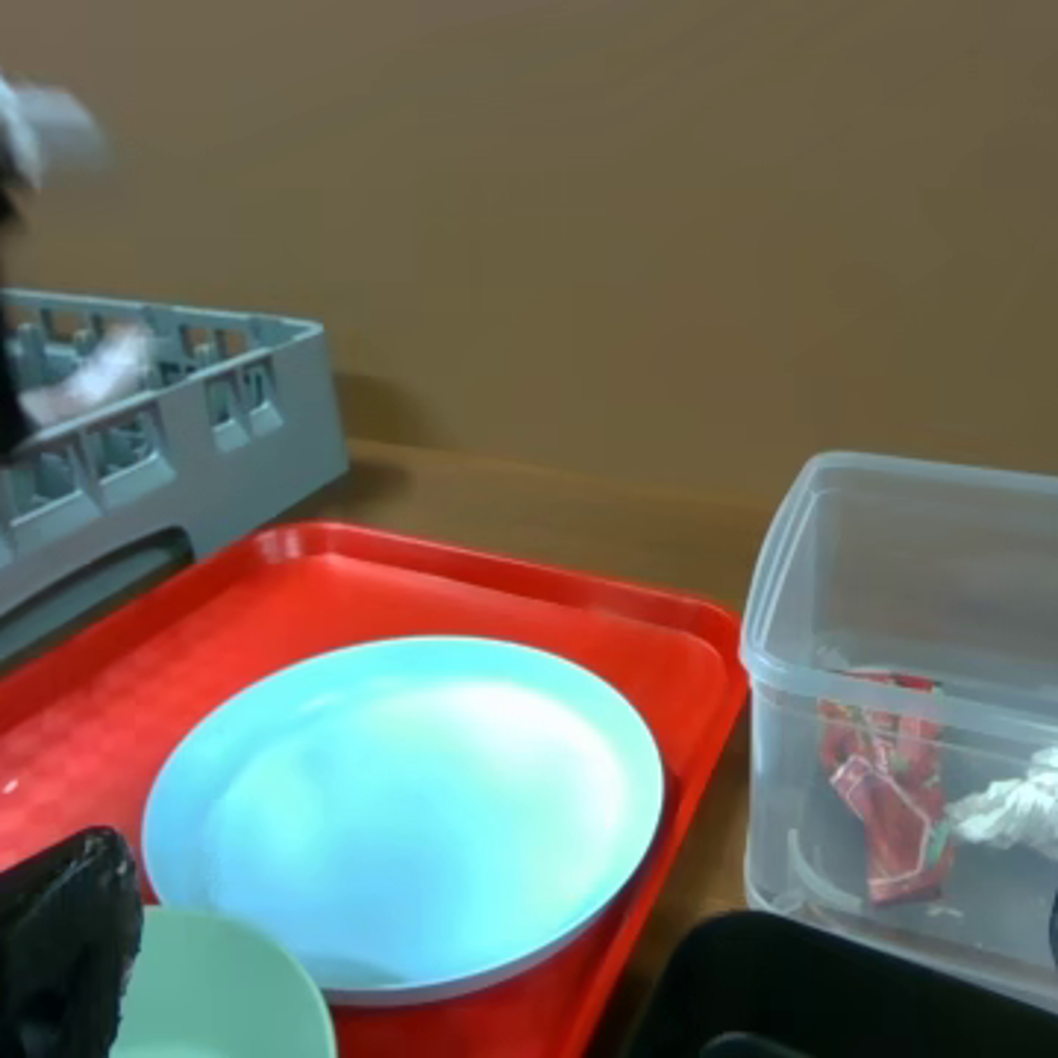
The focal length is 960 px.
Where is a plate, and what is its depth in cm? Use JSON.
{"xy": [407, 806], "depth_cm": 36.1}
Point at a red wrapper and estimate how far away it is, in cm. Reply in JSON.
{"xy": [877, 745], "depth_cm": 27.3}
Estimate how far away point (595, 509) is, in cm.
61.2
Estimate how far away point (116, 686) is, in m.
0.429
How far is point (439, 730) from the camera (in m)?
0.402
